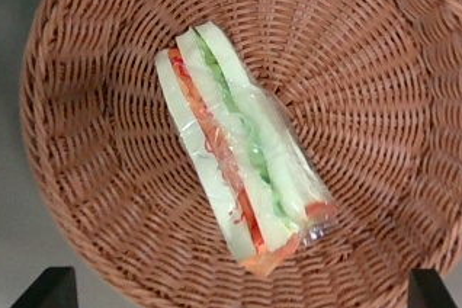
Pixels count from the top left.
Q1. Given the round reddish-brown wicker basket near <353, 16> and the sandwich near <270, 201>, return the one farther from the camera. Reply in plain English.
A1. Of the pair the round reddish-brown wicker basket near <353, 16> and the sandwich near <270, 201>, the one farther out is the round reddish-brown wicker basket.

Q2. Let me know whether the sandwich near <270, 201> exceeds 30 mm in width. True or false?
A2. True.

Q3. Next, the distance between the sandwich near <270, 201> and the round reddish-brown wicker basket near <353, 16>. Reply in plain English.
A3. The vector from the sandwich near <270, 201> to the round reddish-brown wicker basket near <353, 16> has a length of 13.6 cm.

